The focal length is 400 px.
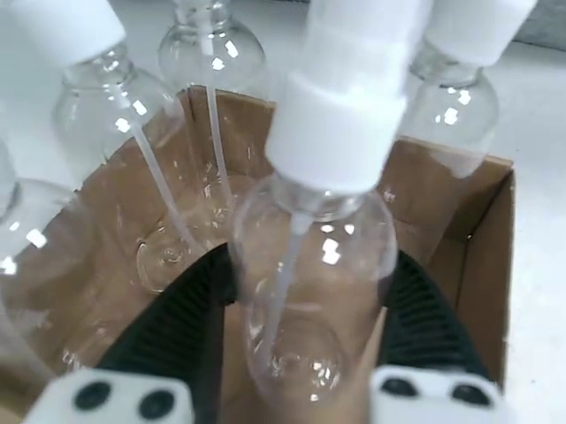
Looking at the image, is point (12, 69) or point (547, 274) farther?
point (12, 69)

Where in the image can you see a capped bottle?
(309, 345)

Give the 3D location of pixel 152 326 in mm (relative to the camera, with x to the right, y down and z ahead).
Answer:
(-32, 27, 93)

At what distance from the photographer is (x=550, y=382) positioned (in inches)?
6.29

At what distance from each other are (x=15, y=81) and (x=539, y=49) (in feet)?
1.292

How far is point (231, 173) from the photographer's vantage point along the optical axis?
212 millimetres

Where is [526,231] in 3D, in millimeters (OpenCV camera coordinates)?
(123, 10, 208)

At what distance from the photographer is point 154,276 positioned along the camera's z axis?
183mm

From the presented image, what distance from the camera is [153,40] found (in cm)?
32.0

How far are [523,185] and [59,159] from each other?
26.9 centimetres

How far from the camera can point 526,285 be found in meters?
0.188

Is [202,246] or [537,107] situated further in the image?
[537,107]

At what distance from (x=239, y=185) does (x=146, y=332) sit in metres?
0.126

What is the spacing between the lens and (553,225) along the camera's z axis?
0.692ft

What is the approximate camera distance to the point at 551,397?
0.156m

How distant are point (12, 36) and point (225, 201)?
26.2cm

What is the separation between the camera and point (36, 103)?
0.267 metres
